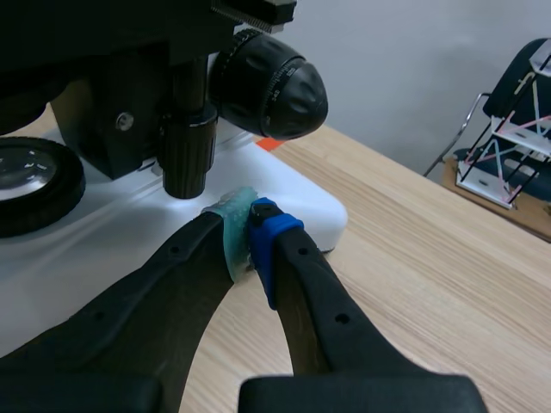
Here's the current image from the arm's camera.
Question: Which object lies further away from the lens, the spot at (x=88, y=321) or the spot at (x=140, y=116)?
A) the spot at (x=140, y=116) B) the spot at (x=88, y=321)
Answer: A) the spot at (x=140, y=116)

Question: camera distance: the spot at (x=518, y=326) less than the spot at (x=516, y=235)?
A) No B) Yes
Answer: B) Yes

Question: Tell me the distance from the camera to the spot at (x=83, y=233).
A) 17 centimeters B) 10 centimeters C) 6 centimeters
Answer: A) 17 centimeters

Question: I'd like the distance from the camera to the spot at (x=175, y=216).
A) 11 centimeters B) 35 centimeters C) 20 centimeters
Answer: C) 20 centimeters

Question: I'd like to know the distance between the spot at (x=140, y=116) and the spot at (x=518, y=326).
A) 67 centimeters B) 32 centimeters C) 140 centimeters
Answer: B) 32 centimeters

